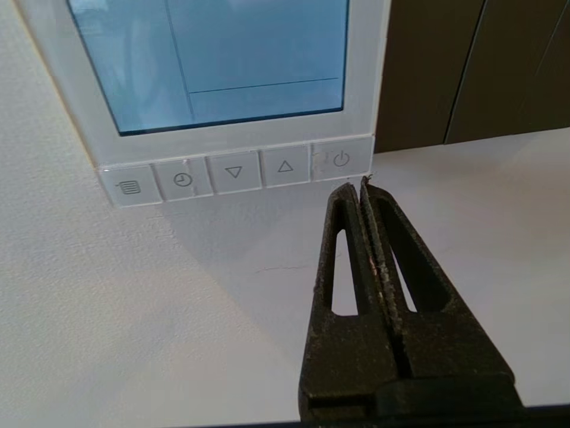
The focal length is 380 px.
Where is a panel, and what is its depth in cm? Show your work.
Location: (225, 140)
Endpoints: (64, 103), (378, 103)
Span in pixels = 378 − 64 = 314 px
Actual span ≈ 8.5 cm
Depth = focal length × actual span ÷ span in pixels = 380 × 8.5 ÷ 314 = 10.3 cm
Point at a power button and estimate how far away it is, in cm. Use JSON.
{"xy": [341, 159], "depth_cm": 12.4}
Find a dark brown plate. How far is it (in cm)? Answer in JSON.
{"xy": [487, 65], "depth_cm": 12.1}
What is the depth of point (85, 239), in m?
0.146
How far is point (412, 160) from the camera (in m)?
0.153
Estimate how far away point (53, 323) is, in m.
0.173
